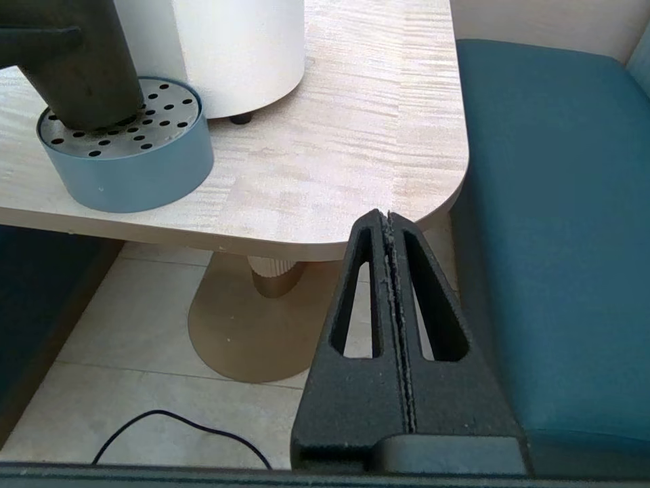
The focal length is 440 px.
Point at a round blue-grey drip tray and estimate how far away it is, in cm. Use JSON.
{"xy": [133, 165], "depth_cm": 30.6}
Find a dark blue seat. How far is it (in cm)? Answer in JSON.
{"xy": [617, 261], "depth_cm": 73.0}
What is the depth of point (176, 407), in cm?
97.1
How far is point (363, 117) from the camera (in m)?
0.437
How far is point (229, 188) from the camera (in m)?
0.357
